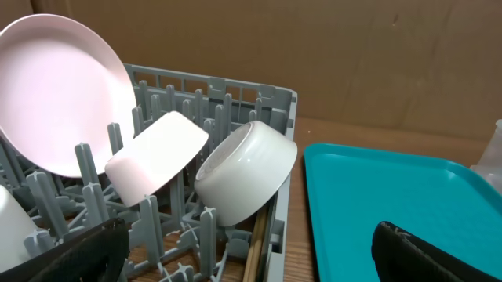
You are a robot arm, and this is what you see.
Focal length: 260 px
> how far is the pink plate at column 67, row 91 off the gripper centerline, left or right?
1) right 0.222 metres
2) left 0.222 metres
2) left 0.222 metres
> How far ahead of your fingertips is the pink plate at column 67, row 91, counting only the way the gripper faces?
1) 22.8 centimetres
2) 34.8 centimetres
1) 22.8 centimetres
